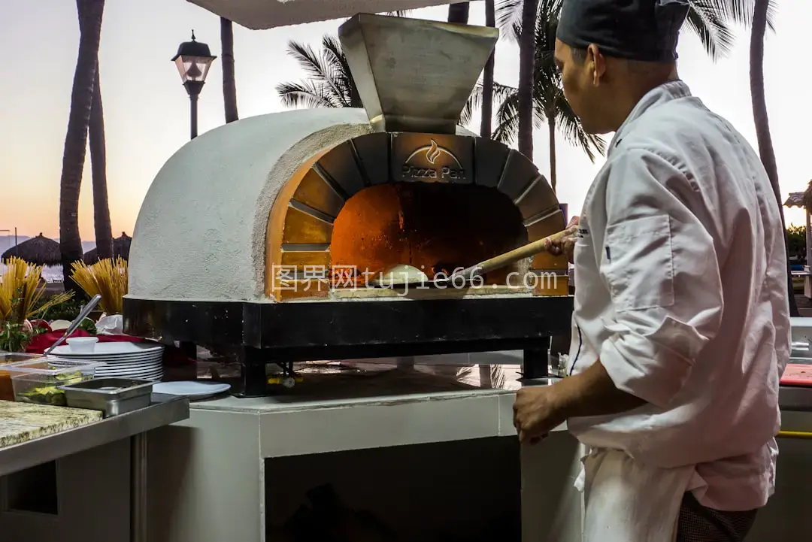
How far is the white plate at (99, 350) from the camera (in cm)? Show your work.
Endpoints: (50, 353), (161, 347)
Physical size ≈ 40.2 cm
Size in pixels = √((161 - 50)² + (353 - 347)²) = 111 px
Focal length ≈ 680 px
Depth = focal length · physical size / size in pixels = 680 · 40.2 / 111 = 246.3 cm
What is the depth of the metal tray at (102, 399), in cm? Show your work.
Endpoints: (64, 396), (152, 392)
Physical size ≈ 23.8 cm
Size in pixels = √((152 - 64)² + (396 - 392)²) = 88 px
Depth = focal length · physical size / size in pixels = 680 · 23.8 / 88 = 183.9 cm
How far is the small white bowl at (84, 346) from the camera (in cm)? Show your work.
Endpoints: (66, 342), (97, 341)
Physical size ≈ 11.0 cm
Size in pixels = √((97 - 66)² + (342 - 341)²) = 31 px
Depth = focal length · physical size / size in pixels = 680 · 11.0 / 31 = 241.3 cm
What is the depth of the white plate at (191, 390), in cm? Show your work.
Endpoints: (152, 390), (229, 390)
Physical size ≈ 25.8 cm
Size in pixels = 229 - 152 = 77 px
Depth = focal length · physical size / size in pixels = 680 · 25.8 / 77 = 227.8 cm
